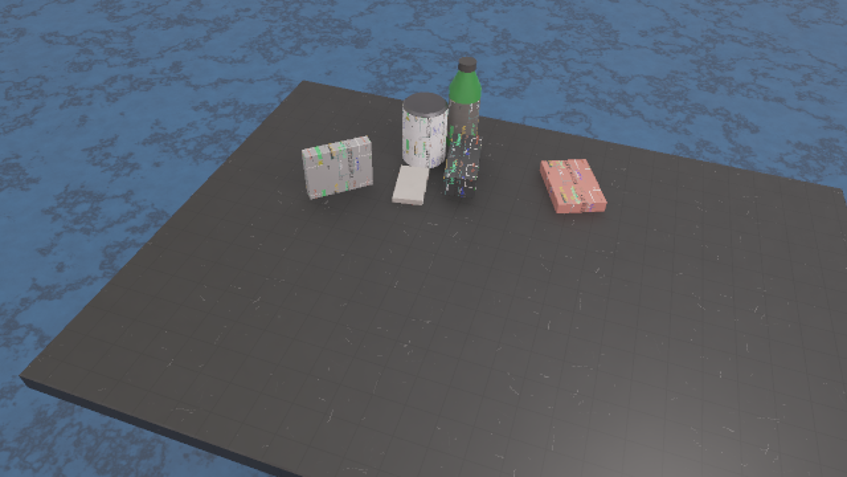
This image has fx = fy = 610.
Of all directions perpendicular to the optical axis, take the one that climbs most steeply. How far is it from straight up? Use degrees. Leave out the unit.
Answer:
44
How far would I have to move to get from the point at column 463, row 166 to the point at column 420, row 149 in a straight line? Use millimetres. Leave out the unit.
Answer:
80
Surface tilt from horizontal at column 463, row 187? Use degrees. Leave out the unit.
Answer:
90
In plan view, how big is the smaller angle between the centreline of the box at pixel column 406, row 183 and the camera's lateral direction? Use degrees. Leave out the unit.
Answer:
82
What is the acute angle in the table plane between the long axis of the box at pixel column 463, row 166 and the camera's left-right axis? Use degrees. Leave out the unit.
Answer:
82
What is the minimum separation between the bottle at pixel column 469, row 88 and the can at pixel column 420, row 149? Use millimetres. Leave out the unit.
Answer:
21
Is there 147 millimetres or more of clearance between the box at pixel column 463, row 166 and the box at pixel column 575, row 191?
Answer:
No.
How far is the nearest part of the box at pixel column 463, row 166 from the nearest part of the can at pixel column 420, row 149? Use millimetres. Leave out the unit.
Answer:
8
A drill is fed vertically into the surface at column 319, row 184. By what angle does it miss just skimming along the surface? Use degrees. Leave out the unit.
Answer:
0
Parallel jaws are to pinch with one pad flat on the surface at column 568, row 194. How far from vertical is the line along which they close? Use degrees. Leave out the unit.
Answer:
0
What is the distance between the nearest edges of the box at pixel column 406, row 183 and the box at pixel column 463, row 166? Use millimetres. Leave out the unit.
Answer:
29
